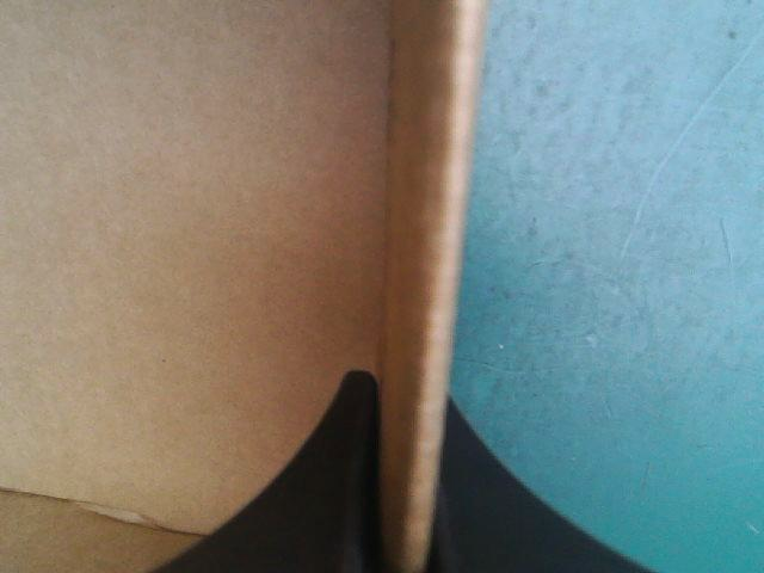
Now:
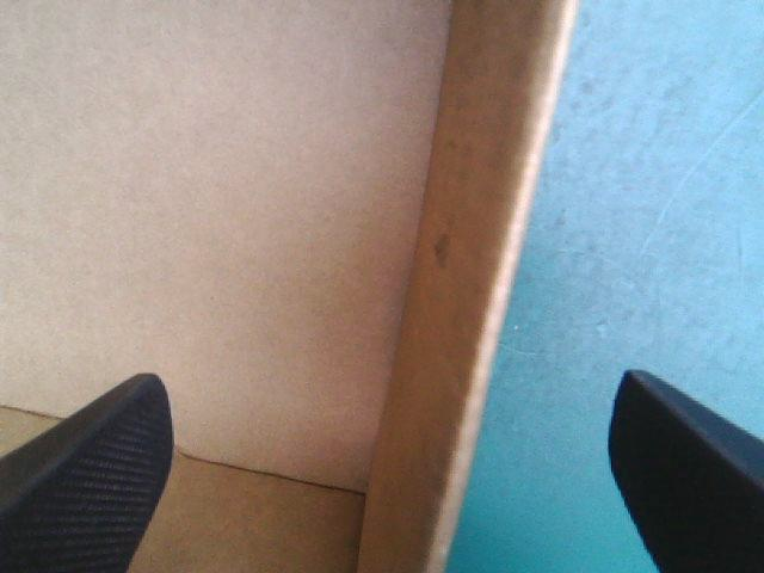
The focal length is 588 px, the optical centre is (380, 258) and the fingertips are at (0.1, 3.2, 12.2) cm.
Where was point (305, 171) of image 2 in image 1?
[248, 215]
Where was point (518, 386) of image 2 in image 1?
[512, 407]
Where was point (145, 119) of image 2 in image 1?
[65, 173]
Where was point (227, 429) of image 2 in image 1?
[199, 498]
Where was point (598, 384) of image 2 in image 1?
[596, 397]
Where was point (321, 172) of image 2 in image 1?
[267, 215]
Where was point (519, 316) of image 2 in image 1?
[503, 335]
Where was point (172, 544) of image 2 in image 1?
out of view
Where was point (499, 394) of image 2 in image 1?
[495, 418]
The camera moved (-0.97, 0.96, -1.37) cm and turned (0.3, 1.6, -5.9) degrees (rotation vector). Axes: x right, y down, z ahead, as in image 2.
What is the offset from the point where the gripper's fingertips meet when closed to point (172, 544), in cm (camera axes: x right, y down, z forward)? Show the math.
In image 1: out of view, so can't triangulate
Estimated depth ≈ 17.2 cm
Right of the camera = (x − centre x) × depth ÷ focal length = (172 − 380) × 17.2 ÷ 588 = -6.1 cm
Down from the camera = (y − centre y) × depth ÷ focal length = (544 − 258) × 17.2 ÷ 588 = 8.4 cm
From the fingertips = (right, down, depth) − fingertips = (-6.1, 8.4, 17.2) − (0.1, 3.2, 12.2) = (-6.2, 5.2, 5.0) cm
Would the fingertips close on that exact spot? no
